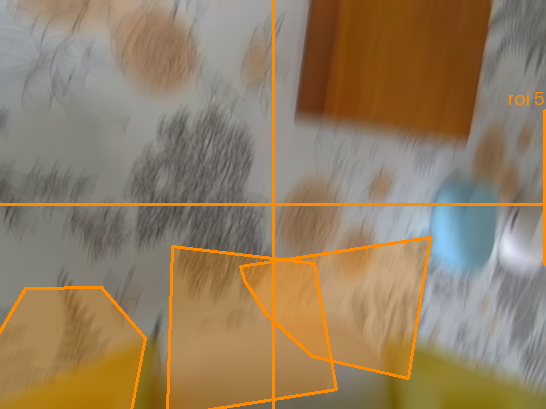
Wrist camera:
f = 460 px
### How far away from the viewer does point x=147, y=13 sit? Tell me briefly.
Roughly 0.154 m.

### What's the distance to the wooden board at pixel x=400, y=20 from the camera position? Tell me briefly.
Roughly 0.209 m from the viewpoint.

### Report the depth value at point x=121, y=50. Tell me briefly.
0.151 m or so.

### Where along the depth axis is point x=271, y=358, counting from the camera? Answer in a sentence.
Point x=271, y=358 sits about 0.080 m away.

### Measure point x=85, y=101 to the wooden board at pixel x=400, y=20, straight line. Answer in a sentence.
They're about 0.143 m apart.

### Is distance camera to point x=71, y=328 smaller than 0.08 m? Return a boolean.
false

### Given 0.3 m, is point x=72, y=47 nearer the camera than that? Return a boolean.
true

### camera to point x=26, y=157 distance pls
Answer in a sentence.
It's roughly 0.140 m from the lens.

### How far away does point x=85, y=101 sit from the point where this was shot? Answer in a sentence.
It's 0.147 m away.

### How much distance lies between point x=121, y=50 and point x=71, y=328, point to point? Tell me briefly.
Close to 0.096 m.

